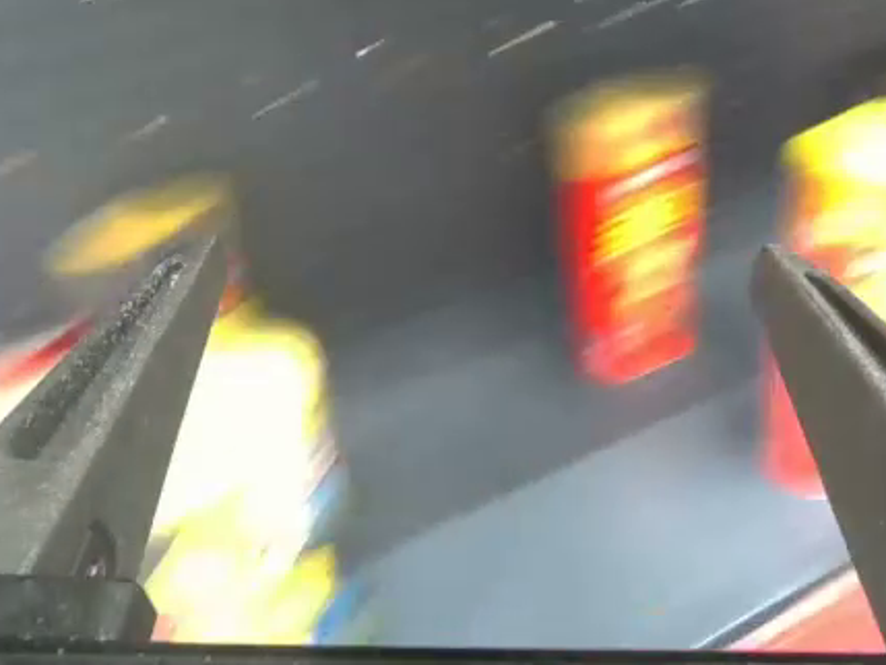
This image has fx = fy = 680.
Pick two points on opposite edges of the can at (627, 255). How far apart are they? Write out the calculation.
Physical span ≈ 24.0 cm
Edge pixels: (627, 77), (627, 381)
Span in pixels = 381 - 77 = 304 px
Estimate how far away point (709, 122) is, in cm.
58.7
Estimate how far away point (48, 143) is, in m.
0.413
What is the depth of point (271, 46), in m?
0.432
